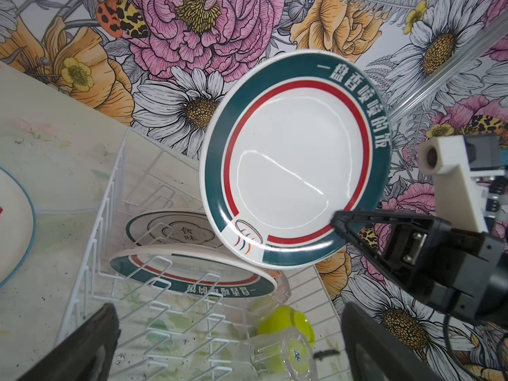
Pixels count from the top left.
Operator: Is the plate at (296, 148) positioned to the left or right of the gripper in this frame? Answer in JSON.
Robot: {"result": "right"}
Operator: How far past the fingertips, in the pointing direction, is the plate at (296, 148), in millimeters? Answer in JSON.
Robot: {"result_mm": 139}
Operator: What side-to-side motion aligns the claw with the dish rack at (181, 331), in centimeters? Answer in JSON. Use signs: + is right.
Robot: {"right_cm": -6.9}
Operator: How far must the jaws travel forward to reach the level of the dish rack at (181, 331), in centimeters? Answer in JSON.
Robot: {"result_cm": 14.9}
